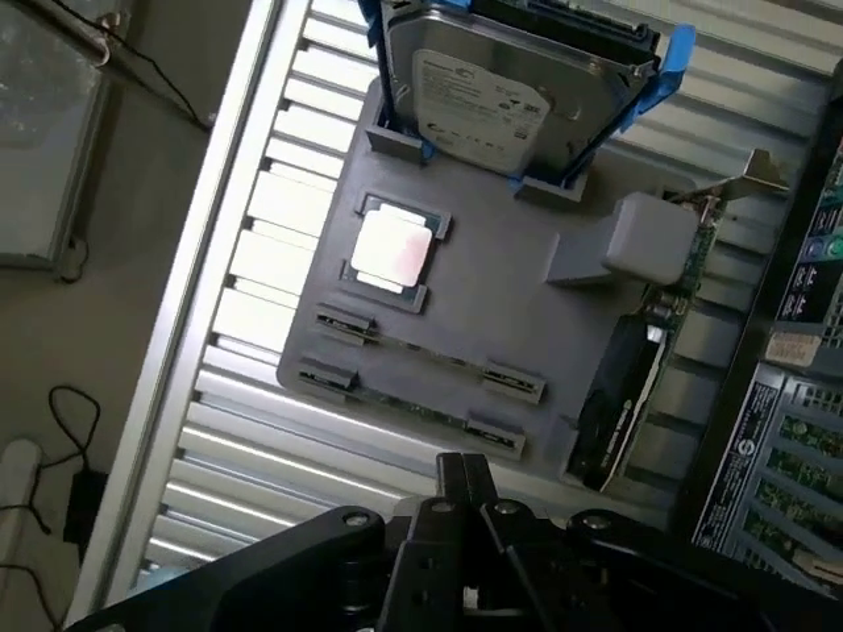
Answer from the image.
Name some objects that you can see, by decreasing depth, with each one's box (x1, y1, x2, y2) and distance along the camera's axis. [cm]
- gray plastic block: [278, 92, 693, 479], 33.0 cm
- silver CPU processor: [381, 0, 659, 180], 21.0 cm
- gray plastic block: [548, 192, 699, 286], 18.9 cm

